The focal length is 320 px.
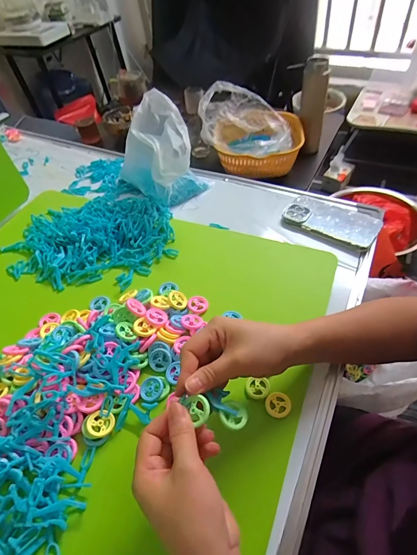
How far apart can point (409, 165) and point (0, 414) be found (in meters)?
1.66

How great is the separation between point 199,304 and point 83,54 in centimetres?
169.0

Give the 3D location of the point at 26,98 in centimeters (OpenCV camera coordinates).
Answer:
(-75.0, -73.6, 147.1)

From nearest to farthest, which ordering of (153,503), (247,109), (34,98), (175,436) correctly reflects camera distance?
1. (153,503)
2. (175,436)
3. (247,109)
4. (34,98)

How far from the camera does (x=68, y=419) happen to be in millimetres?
362

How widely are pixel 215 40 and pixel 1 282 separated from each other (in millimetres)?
1383

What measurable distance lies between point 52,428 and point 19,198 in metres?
0.48

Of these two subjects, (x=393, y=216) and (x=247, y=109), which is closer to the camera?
(x=247, y=109)

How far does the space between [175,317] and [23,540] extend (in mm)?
278

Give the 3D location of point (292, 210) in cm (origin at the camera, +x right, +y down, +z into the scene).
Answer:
(15.3, -11.8, 58.2)

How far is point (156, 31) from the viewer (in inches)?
62.80

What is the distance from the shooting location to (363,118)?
1.25 meters

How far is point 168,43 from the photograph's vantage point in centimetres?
156.9

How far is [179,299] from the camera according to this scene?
0.47 metres

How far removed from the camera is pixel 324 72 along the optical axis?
758mm

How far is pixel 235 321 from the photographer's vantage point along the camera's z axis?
1.080 ft

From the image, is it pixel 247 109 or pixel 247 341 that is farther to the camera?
pixel 247 109

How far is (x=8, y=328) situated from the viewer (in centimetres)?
52.5

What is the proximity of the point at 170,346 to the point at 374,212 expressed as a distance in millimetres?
422

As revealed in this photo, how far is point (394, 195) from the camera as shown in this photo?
1132 millimetres

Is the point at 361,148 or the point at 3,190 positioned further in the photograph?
the point at 361,148

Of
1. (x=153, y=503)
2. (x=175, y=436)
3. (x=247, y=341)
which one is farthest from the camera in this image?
(x=247, y=341)

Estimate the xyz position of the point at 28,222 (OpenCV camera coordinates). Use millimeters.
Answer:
(-318, -94, 612)
